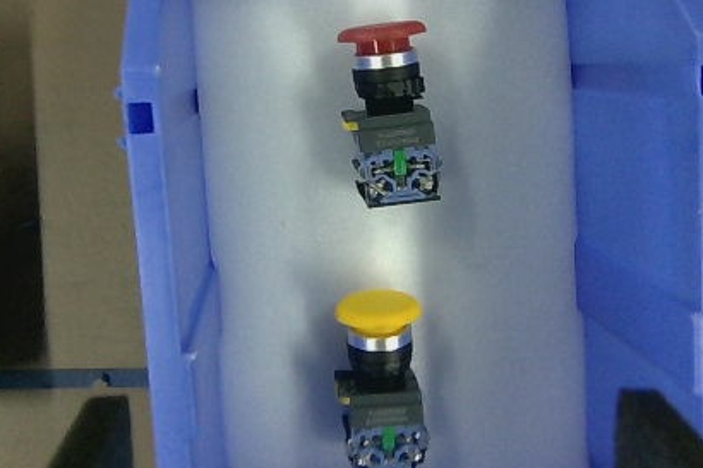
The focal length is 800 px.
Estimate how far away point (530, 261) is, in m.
0.40
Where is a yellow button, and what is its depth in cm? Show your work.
Location: (378, 312)
Edges: (335, 313), (419, 313)
Span in pixels = 419 - 335 = 84 px
Physical span ≈ 3.9 cm
Depth = focal length * physical span / span in pixels = 800 * 3.9 / 84 = 37.1 cm
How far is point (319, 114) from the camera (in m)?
0.39
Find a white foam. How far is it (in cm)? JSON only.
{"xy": [484, 256], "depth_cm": 39.5}
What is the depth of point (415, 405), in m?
0.36
